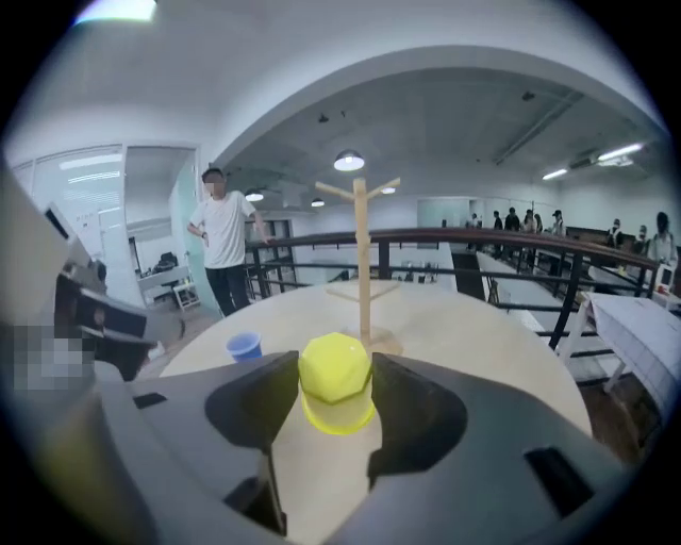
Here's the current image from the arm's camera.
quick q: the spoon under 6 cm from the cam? Not visible.
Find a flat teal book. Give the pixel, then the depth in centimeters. Not in this picture.
